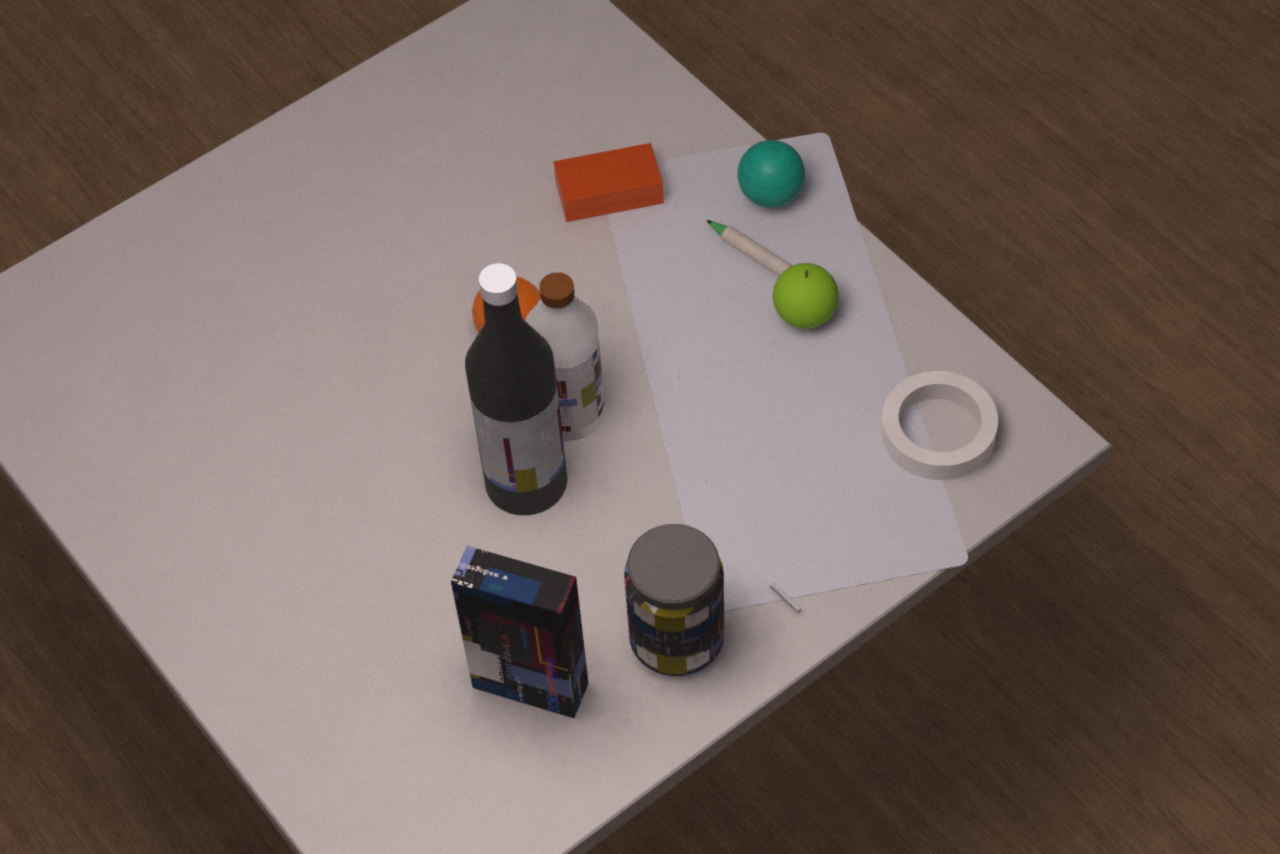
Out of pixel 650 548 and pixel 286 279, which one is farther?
pixel 286 279

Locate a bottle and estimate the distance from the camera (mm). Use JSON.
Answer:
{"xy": [571, 354], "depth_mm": 1999}

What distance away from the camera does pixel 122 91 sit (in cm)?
319.9

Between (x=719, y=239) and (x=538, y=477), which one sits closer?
(x=538, y=477)

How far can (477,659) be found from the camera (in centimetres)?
191.6

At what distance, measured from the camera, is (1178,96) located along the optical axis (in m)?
3.123

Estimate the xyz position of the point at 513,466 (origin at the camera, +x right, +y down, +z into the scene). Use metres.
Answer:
(-0.111, 0.035, 1.997)

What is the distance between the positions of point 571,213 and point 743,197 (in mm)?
173

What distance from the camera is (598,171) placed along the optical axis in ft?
7.376

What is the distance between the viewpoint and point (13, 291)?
223.2cm

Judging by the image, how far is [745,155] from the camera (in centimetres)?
222.5

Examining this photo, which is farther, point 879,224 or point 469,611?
point 879,224

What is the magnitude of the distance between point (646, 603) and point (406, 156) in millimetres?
653

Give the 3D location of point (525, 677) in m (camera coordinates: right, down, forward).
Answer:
(-0.096, 0.211, 1.912)

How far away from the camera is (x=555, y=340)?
199.2 centimetres

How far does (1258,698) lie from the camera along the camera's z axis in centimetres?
260.2

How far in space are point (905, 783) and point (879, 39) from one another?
3.765 ft

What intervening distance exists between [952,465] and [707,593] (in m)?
0.306
